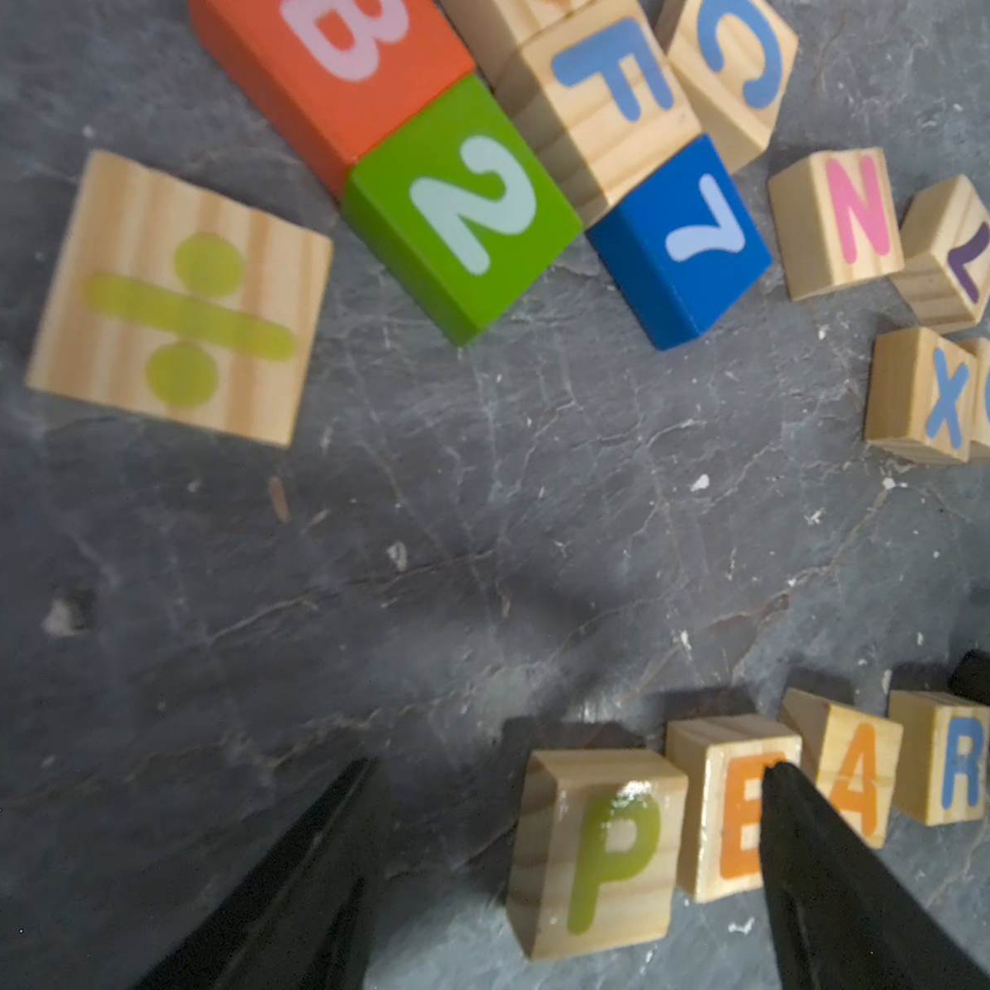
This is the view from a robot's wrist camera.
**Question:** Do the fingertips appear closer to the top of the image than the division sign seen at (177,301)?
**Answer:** No.

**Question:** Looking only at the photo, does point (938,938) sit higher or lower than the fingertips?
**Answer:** Lower.

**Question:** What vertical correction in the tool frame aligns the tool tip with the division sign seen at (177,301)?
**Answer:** Up by 7.5 cm.

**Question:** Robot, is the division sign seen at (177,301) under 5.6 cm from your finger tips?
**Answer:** No.

